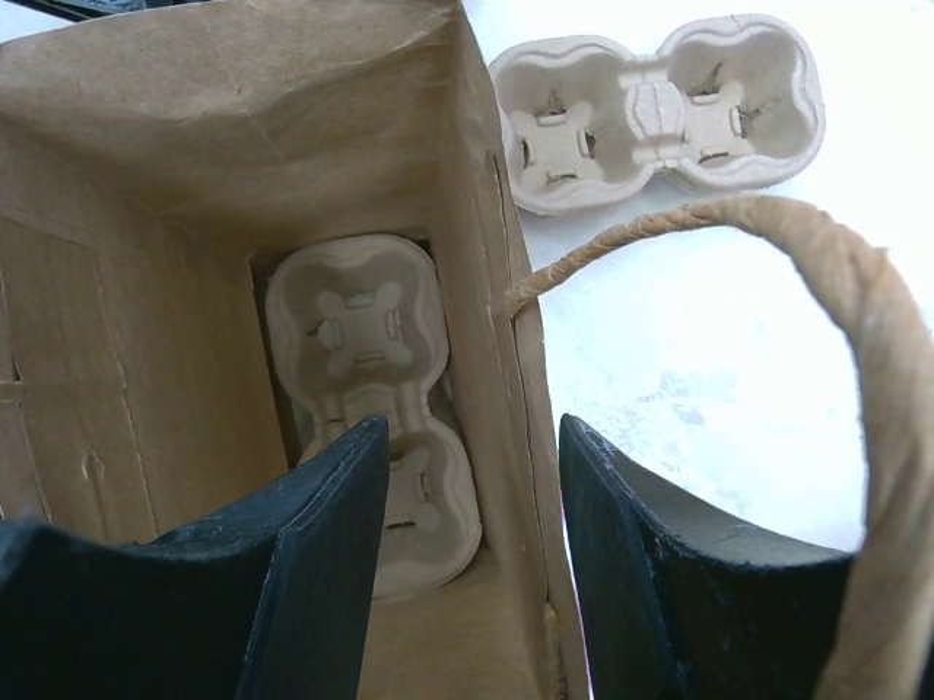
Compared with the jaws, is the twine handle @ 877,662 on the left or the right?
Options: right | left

right

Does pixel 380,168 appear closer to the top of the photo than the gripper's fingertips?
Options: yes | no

yes

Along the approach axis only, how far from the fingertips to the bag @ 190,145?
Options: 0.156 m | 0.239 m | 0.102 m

0.102 m

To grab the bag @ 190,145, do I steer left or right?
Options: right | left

left

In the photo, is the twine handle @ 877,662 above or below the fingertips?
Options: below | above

below

